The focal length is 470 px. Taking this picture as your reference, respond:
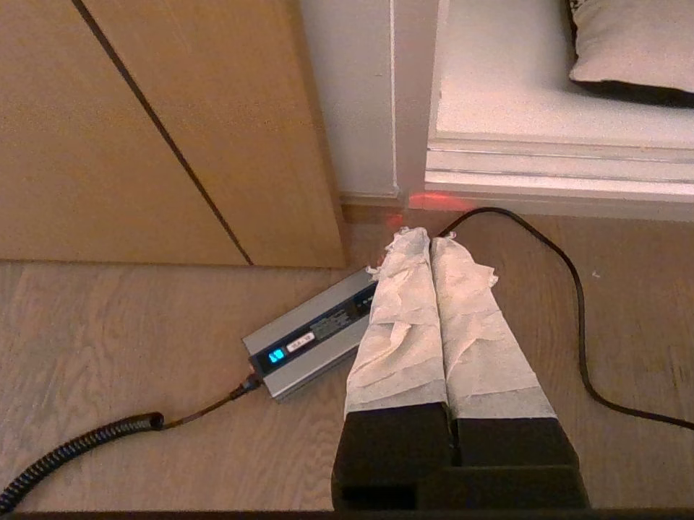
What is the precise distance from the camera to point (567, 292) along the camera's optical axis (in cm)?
74.7

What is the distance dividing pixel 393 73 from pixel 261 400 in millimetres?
503

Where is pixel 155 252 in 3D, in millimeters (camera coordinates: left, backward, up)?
(308, -776, 12)

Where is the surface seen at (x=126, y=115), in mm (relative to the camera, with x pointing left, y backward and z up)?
(223, -491, 147)

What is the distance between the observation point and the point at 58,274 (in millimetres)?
848

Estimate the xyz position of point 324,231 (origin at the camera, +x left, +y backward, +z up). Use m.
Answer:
(0.032, -0.680, 0.041)

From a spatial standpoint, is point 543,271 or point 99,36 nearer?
point 99,36

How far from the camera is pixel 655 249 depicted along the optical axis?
76.5cm

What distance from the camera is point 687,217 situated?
2.537ft

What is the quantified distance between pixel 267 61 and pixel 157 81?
112mm

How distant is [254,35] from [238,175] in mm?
203

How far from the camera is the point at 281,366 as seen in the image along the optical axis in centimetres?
68.7

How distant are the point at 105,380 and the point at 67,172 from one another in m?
0.346

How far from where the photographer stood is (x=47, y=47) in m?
0.423

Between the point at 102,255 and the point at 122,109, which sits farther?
the point at 102,255

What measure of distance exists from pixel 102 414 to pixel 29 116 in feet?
1.485

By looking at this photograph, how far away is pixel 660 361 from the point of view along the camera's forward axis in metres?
0.686

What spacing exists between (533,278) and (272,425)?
0.477 meters

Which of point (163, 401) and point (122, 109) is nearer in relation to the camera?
point (122, 109)

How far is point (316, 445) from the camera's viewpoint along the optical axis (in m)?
0.686

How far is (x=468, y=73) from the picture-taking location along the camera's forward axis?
33.93 inches
